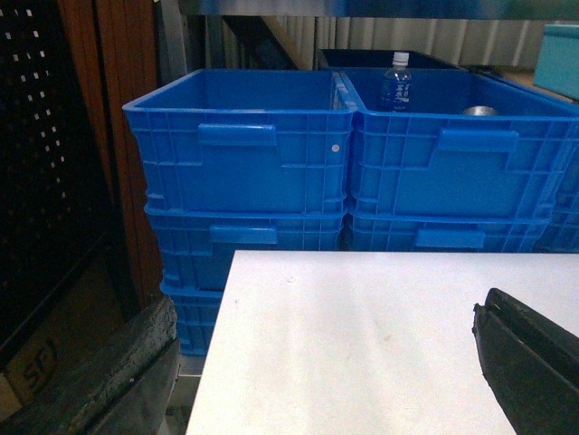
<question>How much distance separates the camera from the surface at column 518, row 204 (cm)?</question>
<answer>54.3 cm</answer>
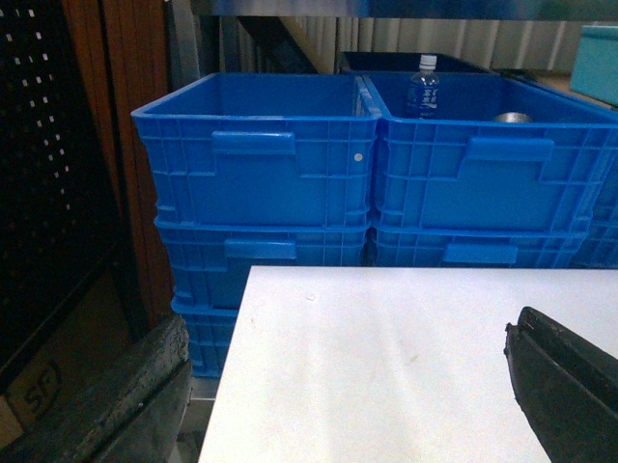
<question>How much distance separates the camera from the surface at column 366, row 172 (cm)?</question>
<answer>52.0 cm</answer>
